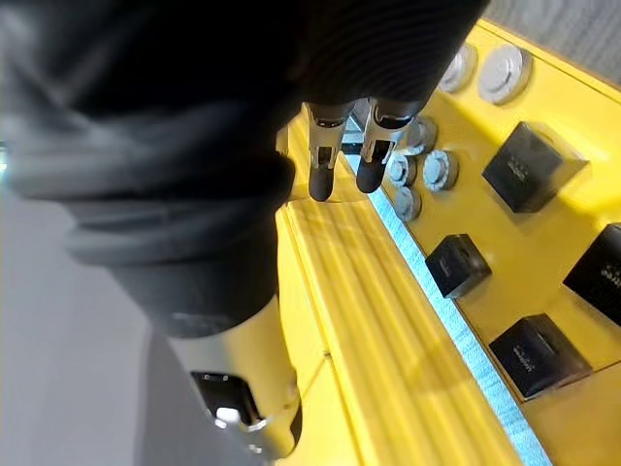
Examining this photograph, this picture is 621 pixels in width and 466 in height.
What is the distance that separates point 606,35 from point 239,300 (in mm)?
763

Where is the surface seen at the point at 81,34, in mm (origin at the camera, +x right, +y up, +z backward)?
(-30, 29, -39)

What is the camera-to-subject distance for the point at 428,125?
1.992 ft

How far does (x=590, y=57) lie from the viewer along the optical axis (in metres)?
0.504

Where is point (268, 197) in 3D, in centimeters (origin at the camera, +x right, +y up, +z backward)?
(-0.8, 1.1, -6.6)

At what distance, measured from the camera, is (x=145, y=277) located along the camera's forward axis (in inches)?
2.80

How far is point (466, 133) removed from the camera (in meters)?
0.527

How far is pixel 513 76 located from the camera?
44.4 centimetres

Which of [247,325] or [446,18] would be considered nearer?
[446,18]

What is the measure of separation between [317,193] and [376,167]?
0.036m

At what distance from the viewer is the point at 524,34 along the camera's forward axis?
61.5 centimetres

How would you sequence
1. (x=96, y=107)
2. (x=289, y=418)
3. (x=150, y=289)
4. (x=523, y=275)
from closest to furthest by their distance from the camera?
(x=96, y=107), (x=150, y=289), (x=289, y=418), (x=523, y=275)

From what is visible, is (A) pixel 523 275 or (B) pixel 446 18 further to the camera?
(A) pixel 523 275

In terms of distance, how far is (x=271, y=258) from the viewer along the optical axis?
8.3 cm

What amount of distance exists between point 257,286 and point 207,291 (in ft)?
0.046

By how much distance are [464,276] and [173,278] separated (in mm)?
519

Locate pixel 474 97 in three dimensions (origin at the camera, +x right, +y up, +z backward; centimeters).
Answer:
(30.0, 25.8, -51.0)

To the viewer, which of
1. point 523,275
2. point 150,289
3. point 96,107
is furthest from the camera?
point 523,275

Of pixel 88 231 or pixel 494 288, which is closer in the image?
pixel 88 231

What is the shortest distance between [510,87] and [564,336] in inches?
14.43

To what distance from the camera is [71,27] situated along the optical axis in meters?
0.038

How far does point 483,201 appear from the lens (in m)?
0.494

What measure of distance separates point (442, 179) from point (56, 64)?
605 millimetres
